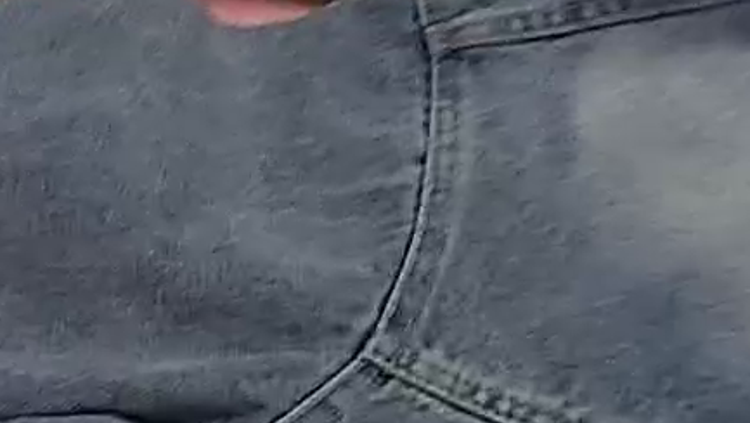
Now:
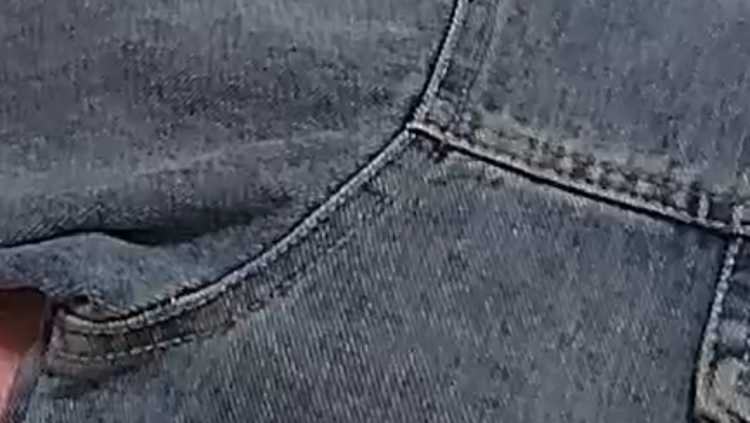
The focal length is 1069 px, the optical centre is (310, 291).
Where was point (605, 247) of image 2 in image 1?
out of view
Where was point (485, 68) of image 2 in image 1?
[426, 309]
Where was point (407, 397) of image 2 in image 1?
out of view
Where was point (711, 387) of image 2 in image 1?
out of view
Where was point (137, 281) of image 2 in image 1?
out of view
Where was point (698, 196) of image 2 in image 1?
out of view
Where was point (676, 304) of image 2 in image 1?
out of view
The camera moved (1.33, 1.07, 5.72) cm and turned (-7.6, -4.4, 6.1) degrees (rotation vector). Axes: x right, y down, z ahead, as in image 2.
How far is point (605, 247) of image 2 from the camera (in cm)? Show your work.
In image 1: out of view, so can't triangulate
Estimated depth ≈ 20.1 cm
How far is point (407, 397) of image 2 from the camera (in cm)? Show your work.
In image 1: out of view, so can't triangulate
Estimated depth ≈ 18.8 cm
